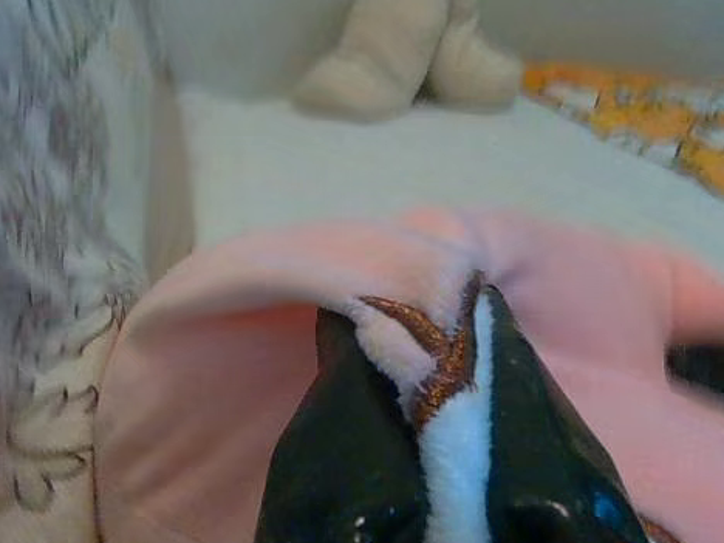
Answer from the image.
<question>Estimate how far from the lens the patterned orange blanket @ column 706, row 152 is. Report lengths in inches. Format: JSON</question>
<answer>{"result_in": 43.3}</answer>
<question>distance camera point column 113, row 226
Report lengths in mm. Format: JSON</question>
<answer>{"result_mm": 399}</answer>
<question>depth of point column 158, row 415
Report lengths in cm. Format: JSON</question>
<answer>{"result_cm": 15.2}</answer>
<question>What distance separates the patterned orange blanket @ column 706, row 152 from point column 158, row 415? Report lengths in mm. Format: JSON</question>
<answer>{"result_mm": 1179}</answer>
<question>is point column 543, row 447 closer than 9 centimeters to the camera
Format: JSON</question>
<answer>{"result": true}</answer>
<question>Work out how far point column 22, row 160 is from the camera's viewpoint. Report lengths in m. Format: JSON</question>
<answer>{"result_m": 0.246}</answer>
